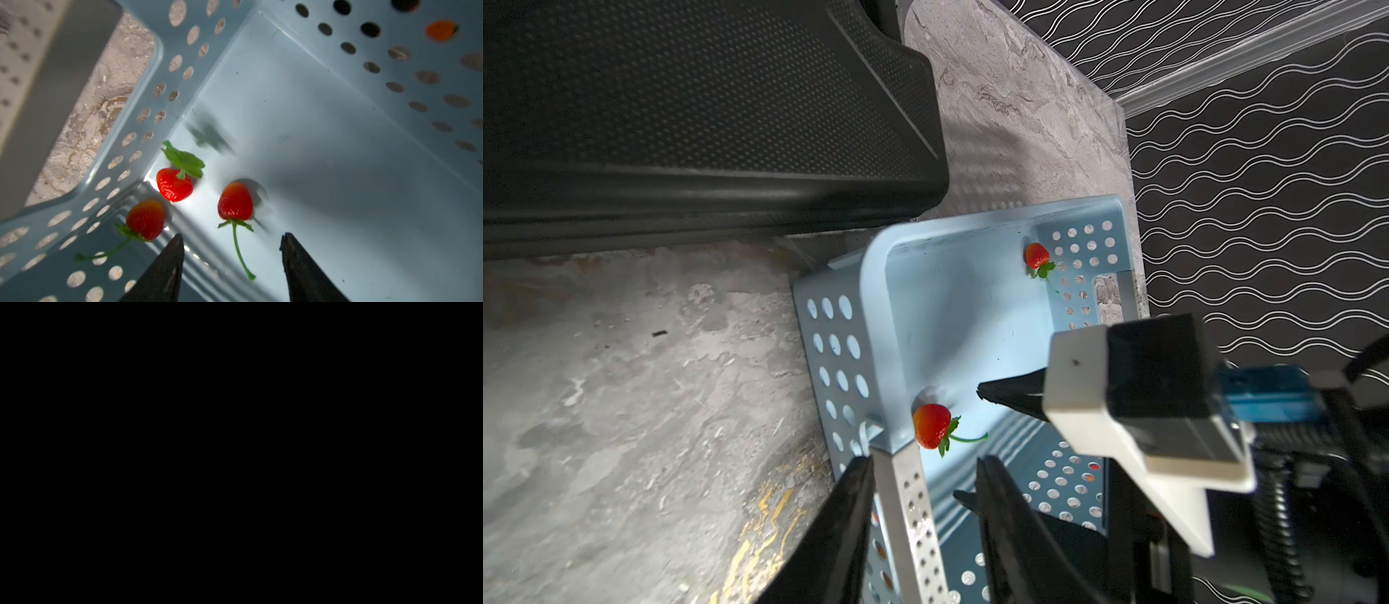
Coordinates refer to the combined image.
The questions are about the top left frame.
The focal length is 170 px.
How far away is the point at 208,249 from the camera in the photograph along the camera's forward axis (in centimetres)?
13.1

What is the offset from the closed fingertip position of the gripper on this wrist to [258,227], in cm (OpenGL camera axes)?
(1.6, -0.4, -3.0)

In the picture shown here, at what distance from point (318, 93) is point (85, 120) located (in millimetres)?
172

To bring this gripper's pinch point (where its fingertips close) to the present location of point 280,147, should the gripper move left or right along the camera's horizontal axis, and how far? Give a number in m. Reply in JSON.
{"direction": "right", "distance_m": 0.030}

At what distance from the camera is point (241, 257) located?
12.9 cm

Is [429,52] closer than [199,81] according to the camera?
Yes

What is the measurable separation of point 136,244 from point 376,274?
18.0cm

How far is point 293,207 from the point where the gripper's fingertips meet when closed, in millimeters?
50

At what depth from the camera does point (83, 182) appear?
0.09 metres

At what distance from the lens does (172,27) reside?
0.07 m

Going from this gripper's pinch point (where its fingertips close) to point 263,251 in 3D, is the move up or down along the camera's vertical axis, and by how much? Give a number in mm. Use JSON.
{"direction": "down", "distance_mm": 21}

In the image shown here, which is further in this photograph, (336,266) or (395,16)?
(336,266)

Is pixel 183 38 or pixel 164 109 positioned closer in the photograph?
pixel 183 38

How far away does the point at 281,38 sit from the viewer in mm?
112

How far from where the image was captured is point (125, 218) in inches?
5.32

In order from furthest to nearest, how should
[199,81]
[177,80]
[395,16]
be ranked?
[199,81] > [177,80] > [395,16]

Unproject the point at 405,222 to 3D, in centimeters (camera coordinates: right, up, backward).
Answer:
(11.6, -4.6, -11.5)

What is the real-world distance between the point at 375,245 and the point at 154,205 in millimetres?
161

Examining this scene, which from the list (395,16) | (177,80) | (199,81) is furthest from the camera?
(199,81)

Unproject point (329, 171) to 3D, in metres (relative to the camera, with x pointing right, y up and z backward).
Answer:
(0.065, -0.014, -0.116)

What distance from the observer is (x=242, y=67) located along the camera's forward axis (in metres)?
0.12

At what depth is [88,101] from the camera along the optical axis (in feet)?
0.42

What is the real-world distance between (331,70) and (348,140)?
0.146 feet

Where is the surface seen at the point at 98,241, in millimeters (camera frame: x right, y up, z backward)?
(-97, -61, -119)

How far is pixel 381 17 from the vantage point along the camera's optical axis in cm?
6.7

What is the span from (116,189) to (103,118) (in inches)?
2.11

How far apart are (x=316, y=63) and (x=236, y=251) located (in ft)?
0.45
